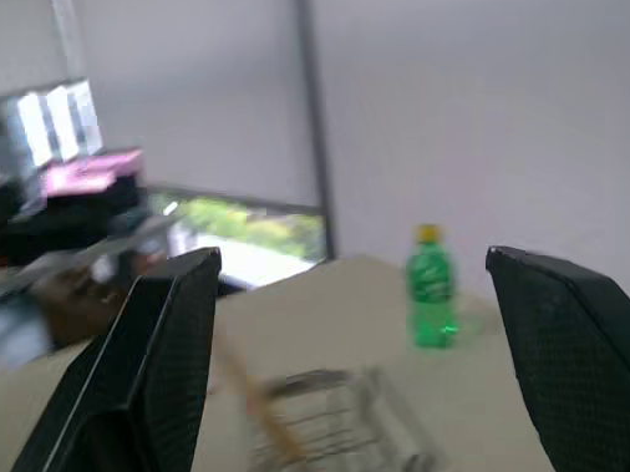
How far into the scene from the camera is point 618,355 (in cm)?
6.6

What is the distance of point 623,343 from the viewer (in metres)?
0.067

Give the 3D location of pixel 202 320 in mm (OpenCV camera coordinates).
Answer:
(-20, 15, 86)

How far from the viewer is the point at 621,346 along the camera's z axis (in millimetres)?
67

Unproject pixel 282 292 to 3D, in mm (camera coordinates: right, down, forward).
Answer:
(-58, 96, 843)

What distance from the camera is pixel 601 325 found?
0.070 meters

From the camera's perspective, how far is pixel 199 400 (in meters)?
0.081

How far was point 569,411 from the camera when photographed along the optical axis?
0.248ft

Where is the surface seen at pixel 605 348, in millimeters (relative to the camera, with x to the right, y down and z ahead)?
(39, 15, 68)

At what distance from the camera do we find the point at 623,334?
0.068 meters

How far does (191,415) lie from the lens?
7.6 cm

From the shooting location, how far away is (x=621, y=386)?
0.213ft

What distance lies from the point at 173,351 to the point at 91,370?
0.039 ft
